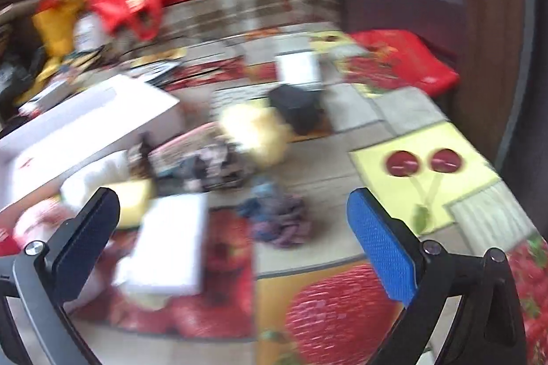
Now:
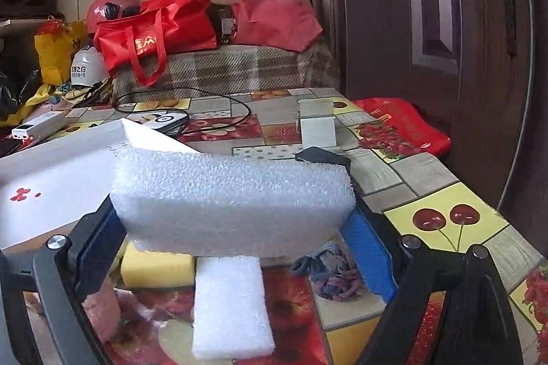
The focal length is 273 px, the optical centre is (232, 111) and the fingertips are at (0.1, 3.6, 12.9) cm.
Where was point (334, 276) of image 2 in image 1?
[267, 220]
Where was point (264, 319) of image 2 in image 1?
[195, 260]
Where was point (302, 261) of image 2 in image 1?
[247, 203]
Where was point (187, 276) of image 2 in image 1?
[137, 217]
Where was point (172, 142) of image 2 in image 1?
[157, 94]
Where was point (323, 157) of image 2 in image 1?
[290, 94]
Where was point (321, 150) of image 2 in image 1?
[290, 88]
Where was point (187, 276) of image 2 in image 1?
[137, 218]
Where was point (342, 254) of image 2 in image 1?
[281, 197]
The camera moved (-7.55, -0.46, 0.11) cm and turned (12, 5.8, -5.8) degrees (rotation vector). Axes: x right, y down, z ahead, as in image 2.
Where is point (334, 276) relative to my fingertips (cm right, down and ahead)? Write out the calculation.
Same point in image 1: (267, 220)
Lens distortion: too large to triangulate
Depth ≈ 16.0 cm
Right of the camera ≈ 7.3 cm
Down from the camera ≈ 11.8 cm
Offset = (right, down, depth) − fingertips = (7.3, 11.8, 16.0) − (0.1, 3.6, 12.9) = (7.2, 8.2, 3.1) cm
Would the fingertips close on that exact spot? no
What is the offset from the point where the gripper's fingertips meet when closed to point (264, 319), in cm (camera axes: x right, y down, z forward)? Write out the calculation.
Same point in image 1: (195, 260)
Lens distortion: too large to triangulate
Depth ≈ 13.7 cm
Right of the camera ≈ 2.0 cm
Down from the camera ≈ 13.4 cm
Offset = (right, down, depth) − fingertips = (2.0, 13.4, 13.7) − (0.1, 3.6, 12.9) = (1.9, 9.8, 0.8) cm
Would the fingertips close on that exact spot? no
